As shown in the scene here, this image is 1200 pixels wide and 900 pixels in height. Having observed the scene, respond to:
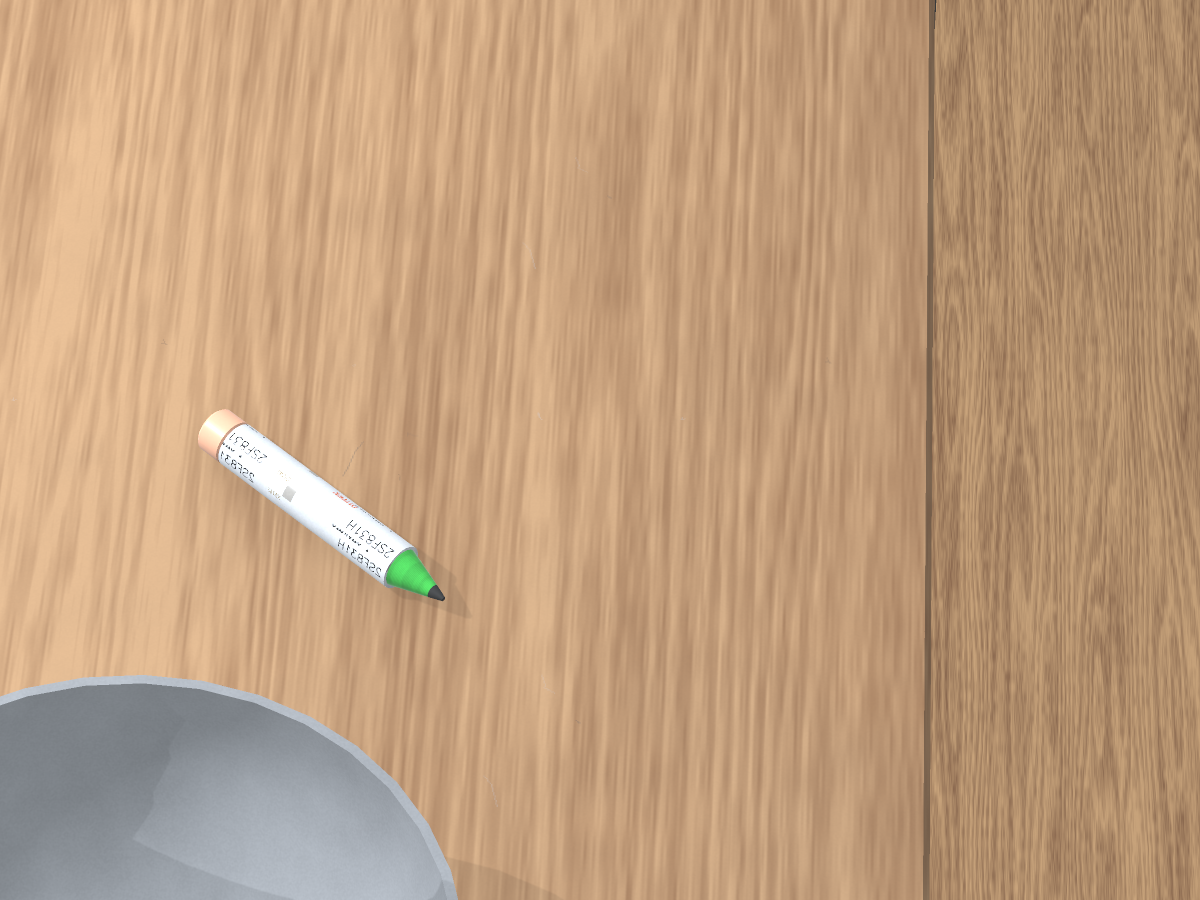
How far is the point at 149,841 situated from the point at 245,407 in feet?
0.598

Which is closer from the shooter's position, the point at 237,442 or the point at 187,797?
the point at 187,797

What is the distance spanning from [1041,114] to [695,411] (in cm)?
112.0

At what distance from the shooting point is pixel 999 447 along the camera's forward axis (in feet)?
8.415

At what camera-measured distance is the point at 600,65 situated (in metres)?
1.713

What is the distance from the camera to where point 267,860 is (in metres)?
1.485

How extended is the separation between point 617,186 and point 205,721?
0.938 ft

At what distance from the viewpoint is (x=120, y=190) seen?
5.512ft

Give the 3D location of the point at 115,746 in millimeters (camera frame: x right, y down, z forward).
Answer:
(-141, 86, 1485)

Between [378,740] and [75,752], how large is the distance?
0.101m

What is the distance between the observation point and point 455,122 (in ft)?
5.570

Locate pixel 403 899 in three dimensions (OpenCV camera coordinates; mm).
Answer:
(-56, 128, 1456)

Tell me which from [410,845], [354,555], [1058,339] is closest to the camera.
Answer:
[410,845]

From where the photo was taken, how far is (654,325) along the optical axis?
164.1 cm

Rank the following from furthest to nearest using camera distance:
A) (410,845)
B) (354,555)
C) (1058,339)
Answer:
(1058,339) → (354,555) → (410,845)

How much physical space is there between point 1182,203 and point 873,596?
1.131m

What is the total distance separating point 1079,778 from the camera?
243.6cm

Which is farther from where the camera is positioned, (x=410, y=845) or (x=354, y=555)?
(x=354, y=555)

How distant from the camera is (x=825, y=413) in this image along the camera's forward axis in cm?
161.7

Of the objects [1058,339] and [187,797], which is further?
[1058,339]

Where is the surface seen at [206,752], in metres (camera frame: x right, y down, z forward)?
(-0.114, 0.088, 1.484)

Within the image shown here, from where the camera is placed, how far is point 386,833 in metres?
1.458
